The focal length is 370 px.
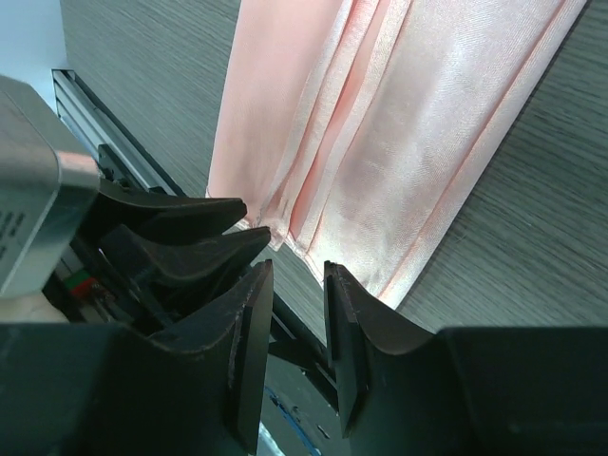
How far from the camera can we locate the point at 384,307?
96 mm

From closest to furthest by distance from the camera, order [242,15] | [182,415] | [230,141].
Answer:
[182,415], [242,15], [230,141]

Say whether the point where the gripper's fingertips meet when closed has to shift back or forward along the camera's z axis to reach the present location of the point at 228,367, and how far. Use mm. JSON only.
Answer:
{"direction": "back", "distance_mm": 80}

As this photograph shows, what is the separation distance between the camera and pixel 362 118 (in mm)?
178

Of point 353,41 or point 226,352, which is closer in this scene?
point 226,352

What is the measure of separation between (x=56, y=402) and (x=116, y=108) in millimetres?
464

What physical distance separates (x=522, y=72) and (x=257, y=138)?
5.61 inches

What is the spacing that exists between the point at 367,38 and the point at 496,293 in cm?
12.5

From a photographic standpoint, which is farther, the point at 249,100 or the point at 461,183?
the point at 249,100

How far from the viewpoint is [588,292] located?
132 millimetres

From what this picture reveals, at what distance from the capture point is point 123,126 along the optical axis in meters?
0.420

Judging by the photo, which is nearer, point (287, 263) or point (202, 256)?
point (202, 256)

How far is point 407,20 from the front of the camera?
153 millimetres

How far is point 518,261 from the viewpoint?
0.484 feet

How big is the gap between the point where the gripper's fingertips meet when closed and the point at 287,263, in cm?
11.2

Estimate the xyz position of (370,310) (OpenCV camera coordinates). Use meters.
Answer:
(0.016, 0.021, 0.094)

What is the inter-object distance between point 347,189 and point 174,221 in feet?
0.295

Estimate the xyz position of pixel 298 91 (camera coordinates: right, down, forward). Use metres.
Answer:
(-0.003, -0.072, 0.196)

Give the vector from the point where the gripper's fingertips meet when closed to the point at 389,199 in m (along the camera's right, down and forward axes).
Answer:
(0.042, -0.031, 0.025)

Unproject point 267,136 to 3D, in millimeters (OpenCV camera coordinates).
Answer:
(-22, -54, 220)

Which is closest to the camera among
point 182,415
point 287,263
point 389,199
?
point 182,415

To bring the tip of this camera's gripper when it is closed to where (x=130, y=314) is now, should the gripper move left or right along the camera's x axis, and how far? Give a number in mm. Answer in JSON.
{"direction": "left", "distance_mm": 67}

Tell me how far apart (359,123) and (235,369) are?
137 millimetres

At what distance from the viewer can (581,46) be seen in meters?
0.116

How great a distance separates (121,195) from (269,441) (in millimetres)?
289

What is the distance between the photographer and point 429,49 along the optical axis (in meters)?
0.149

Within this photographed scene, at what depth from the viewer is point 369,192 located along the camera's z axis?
0.601 ft
